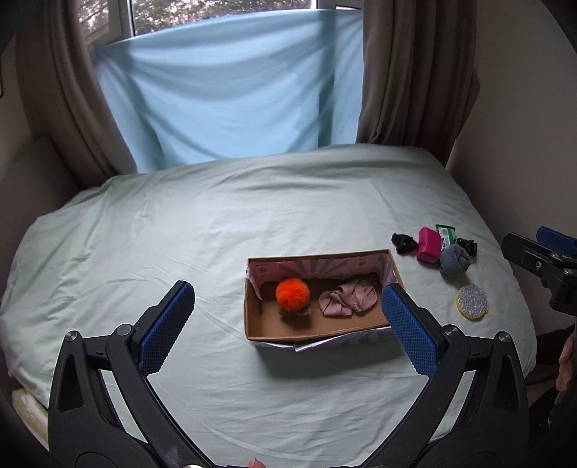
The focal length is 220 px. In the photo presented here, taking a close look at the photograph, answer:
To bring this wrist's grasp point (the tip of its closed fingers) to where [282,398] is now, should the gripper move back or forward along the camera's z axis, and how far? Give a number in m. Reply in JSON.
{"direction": "forward", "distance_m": 0.204}

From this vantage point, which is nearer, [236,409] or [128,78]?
[236,409]

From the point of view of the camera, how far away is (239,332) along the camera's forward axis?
432 millimetres

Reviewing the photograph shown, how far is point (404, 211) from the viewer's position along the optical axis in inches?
25.76

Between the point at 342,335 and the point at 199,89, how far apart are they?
1004 millimetres

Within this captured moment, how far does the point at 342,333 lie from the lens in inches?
13.72

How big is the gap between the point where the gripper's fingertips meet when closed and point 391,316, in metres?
0.06

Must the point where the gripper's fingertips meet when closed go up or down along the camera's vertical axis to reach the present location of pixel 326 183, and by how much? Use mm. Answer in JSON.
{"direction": "up", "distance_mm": 176}

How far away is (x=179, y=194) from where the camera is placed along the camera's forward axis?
2.386ft

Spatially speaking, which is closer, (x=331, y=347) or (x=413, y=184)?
(x=331, y=347)

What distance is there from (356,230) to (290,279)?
0.26 m

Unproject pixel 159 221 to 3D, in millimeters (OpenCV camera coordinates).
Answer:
(-422, -11, 647)

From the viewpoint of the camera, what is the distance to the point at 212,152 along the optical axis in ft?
3.34

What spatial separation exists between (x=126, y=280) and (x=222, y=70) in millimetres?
856

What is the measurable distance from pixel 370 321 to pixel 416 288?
16.0 centimetres

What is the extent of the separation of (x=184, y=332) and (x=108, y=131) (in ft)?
3.05

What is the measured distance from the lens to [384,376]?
1.145 ft

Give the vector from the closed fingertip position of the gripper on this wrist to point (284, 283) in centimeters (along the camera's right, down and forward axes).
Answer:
(-0.5, 8.8, 31.6)

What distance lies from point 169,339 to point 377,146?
960 mm

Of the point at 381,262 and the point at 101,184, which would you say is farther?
the point at 101,184

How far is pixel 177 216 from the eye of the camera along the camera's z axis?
0.66 m

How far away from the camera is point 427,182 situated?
0.75m

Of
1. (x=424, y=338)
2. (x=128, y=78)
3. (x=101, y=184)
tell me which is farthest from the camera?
(x=101, y=184)

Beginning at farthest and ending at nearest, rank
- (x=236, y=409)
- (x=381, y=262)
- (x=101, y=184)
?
(x=101, y=184)
(x=381, y=262)
(x=236, y=409)

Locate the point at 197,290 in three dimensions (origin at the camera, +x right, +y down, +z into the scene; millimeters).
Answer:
(-222, 163, 495)

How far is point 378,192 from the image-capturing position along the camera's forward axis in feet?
2.34

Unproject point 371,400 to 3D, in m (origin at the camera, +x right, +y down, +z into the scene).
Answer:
(0.173, 0.359, 0.318)
